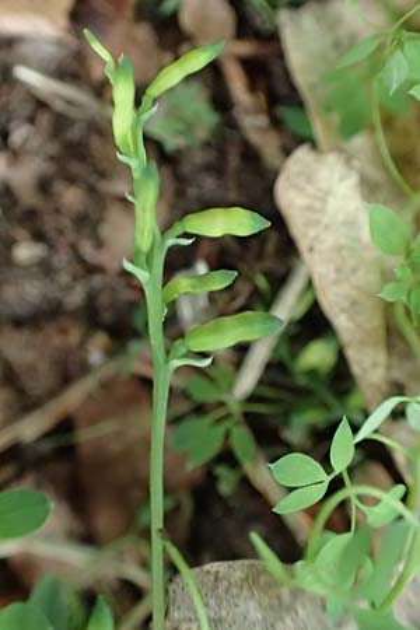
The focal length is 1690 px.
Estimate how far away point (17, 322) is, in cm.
37.4
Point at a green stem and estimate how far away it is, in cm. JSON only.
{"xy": [352, 501], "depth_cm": 27.5}
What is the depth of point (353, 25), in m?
0.358
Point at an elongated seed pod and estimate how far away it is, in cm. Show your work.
Position in the image: (123, 104)
Edge pixels: (123, 56), (123, 153)
Span in pixels = 153 − 56 = 97 px
Real span ≈ 1.5 cm
Distance = focal length × real span ÷ span in pixels = 1690 × 1.5 ÷ 97 = 26.1 cm
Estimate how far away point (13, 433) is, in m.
0.370
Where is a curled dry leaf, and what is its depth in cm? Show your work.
Position in the image: (339, 258)
Edge pixels: (305, 146), (381, 398)
Span in pixels = √((381 − 305)² + (398 − 146)²) = 263 px
Real span ≈ 5.3 cm
Distance = focal length × real span ÷ span in pixels = 1690 × 5.3 ÷ 263 = 34.1 cm
